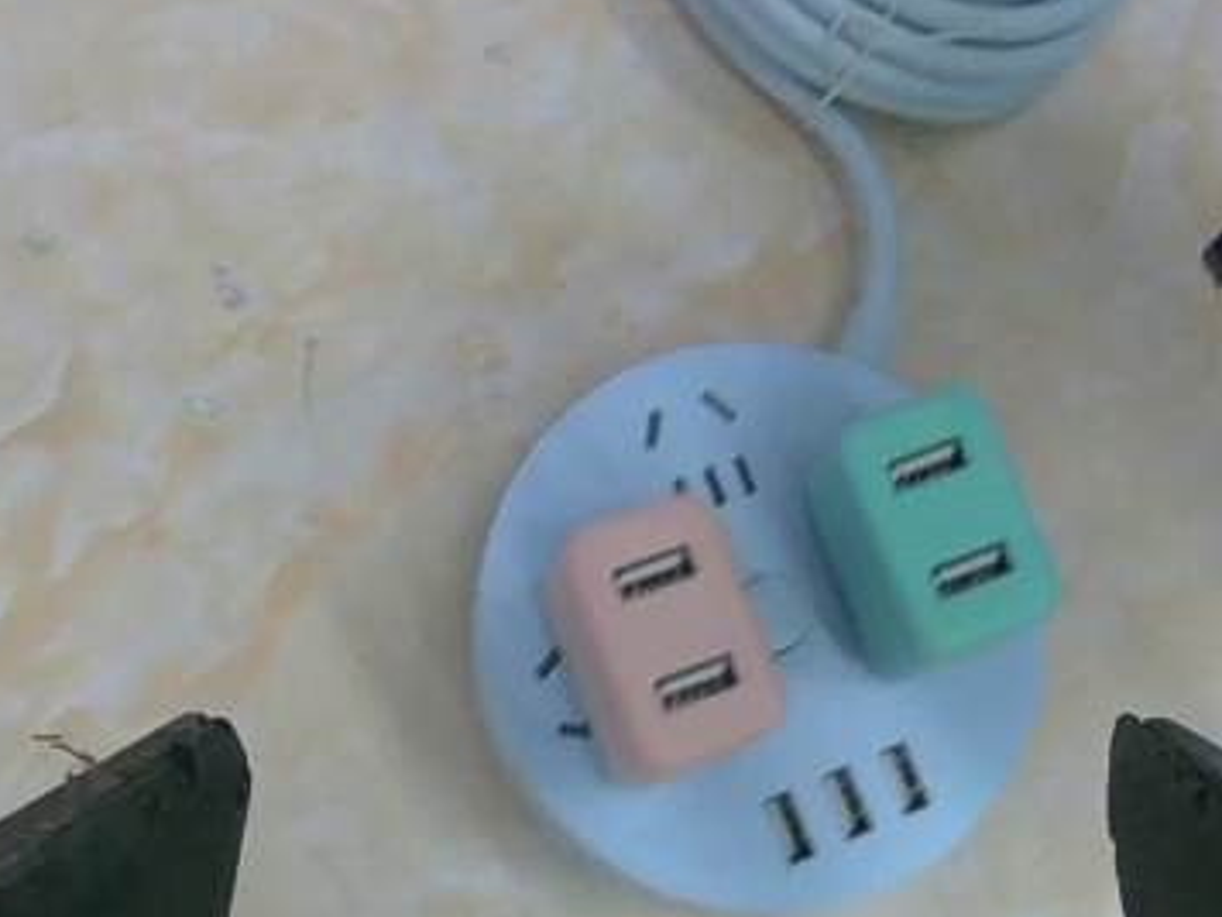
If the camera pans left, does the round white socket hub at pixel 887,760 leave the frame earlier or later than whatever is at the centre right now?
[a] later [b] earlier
b
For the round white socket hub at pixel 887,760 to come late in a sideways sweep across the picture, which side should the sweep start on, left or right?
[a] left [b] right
a
